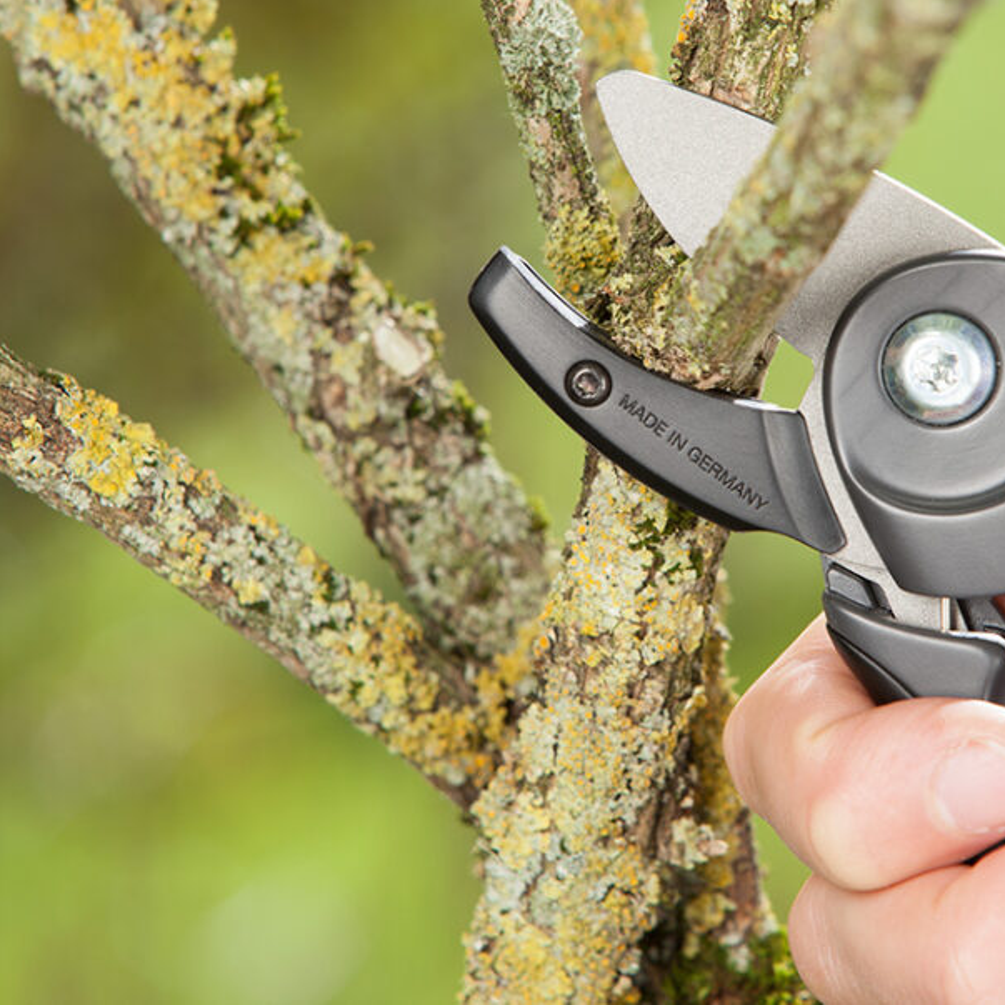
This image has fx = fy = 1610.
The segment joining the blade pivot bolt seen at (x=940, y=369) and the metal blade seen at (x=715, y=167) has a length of 41 mm.
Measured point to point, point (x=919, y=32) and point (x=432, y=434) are 149 mm apart.
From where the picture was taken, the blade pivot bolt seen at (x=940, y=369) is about 218 mm away.
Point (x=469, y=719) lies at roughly 267 mm from the camera.
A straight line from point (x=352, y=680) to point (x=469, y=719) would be 22 mm long.
